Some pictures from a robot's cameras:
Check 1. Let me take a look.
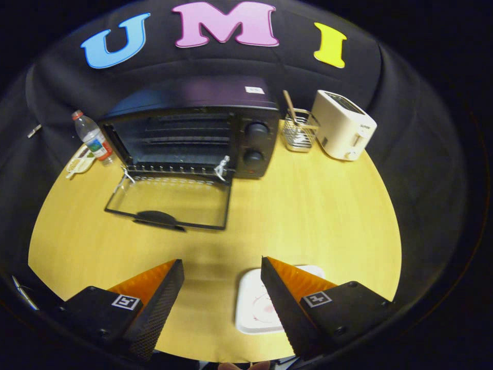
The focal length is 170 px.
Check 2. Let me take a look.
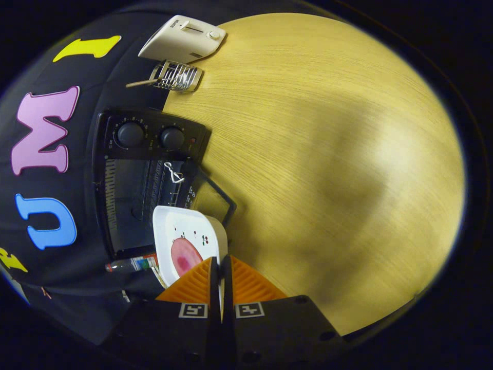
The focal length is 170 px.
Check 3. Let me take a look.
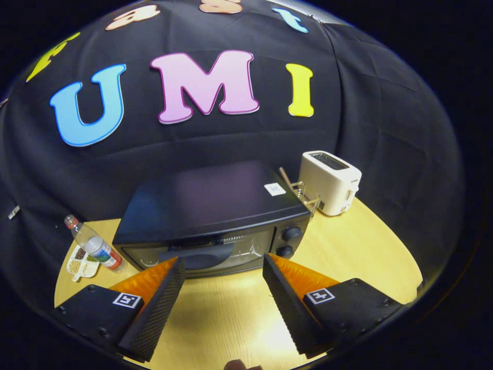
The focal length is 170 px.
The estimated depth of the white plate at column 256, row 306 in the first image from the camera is 197 millimetres.
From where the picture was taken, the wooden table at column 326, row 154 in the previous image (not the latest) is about 176 millimetres away.
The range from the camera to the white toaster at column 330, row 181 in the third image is 454 millimetres.
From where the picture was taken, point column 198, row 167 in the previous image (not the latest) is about 259 millimetres away.
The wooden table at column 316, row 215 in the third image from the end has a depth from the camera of 330 millimetres.
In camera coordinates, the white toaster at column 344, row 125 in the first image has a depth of 339 millimetres.
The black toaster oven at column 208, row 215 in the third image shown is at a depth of 242 millimetres.
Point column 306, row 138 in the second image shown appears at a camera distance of 190 millimetres.
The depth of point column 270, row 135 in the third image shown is 694 millimetres.
